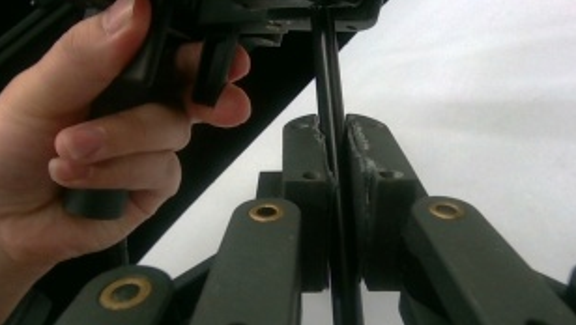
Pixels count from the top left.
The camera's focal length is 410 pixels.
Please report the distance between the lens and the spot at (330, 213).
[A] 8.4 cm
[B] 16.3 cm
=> A
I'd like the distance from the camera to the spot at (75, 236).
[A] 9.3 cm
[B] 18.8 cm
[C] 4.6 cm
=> B
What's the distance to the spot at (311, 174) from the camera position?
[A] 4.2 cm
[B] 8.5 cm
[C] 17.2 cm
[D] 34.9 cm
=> B
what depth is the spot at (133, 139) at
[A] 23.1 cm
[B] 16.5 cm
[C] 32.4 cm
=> B
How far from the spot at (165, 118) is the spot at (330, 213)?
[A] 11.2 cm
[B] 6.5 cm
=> A
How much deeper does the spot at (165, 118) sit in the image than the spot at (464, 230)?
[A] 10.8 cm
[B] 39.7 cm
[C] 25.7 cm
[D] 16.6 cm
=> A
